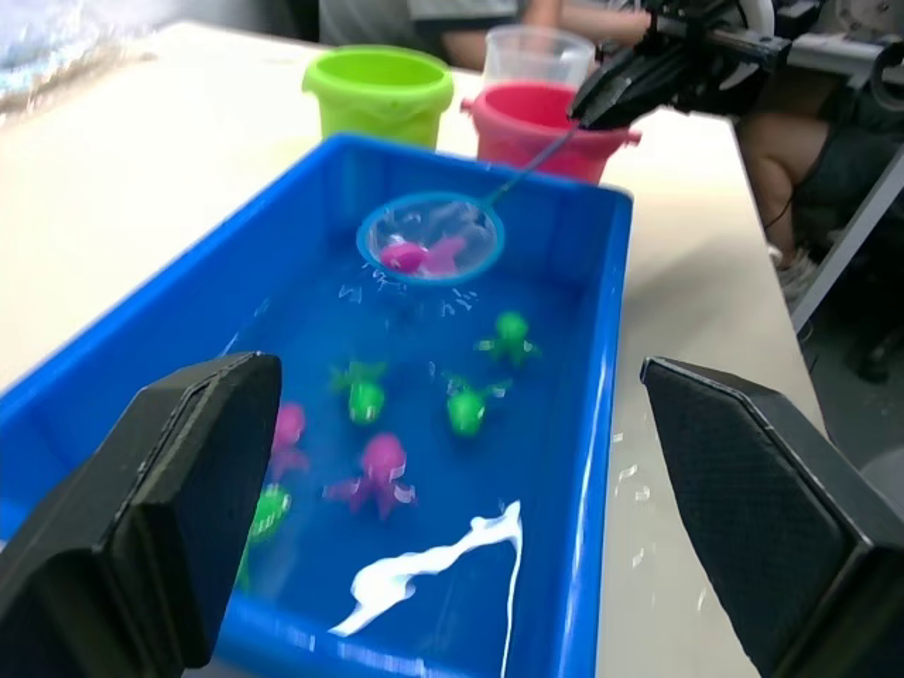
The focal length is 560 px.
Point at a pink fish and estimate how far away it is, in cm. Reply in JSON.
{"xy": [384, 455], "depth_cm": 23.9}
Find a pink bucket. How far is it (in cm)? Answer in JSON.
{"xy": [510, 102], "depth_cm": 43.0}
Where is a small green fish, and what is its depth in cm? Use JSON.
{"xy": [466, 403], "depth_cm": 26.3}
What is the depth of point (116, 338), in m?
0.207
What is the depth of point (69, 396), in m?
0.193
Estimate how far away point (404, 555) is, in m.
0.217
